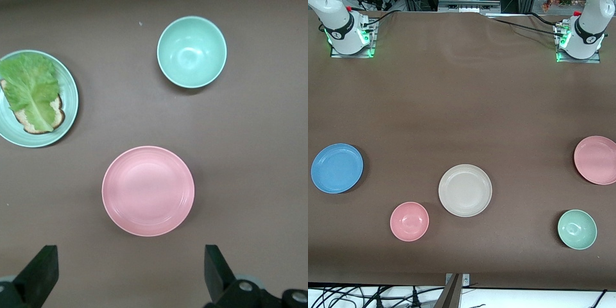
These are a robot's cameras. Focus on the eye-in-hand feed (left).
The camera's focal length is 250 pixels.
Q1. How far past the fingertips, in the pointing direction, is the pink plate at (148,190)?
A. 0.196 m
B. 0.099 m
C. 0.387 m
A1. C

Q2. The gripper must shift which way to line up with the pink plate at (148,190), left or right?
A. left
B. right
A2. B

